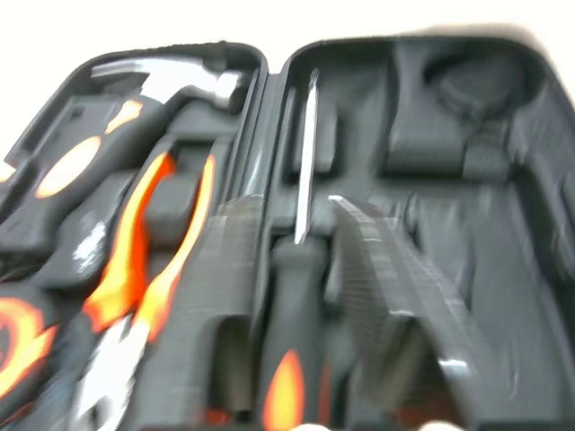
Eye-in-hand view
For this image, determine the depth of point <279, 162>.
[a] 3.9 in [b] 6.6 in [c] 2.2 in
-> b
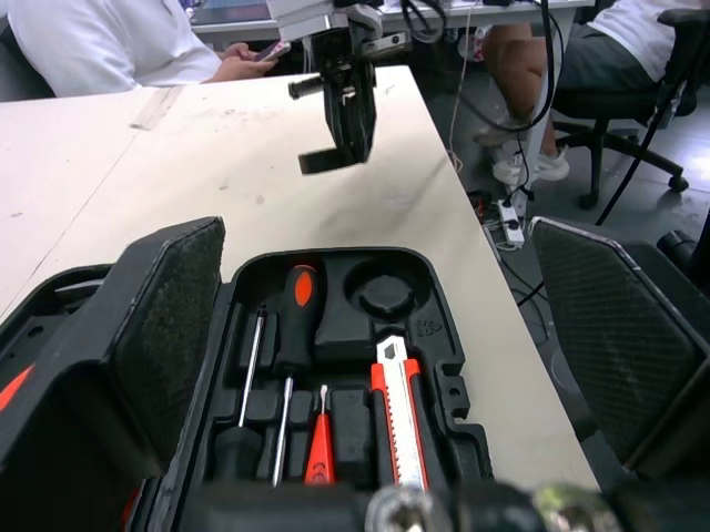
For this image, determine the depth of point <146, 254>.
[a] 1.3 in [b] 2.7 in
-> b
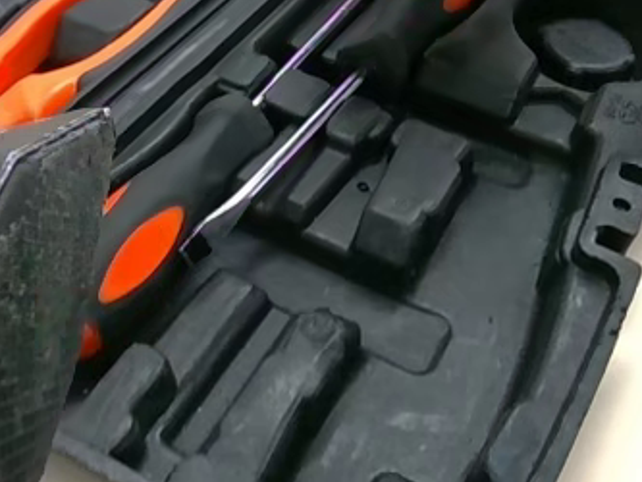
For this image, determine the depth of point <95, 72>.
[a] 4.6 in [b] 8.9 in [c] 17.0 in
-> b
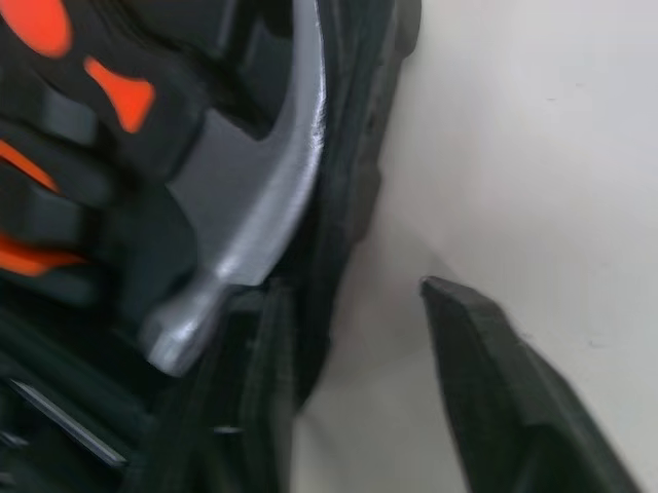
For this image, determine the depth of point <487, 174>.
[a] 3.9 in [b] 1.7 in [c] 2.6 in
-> a
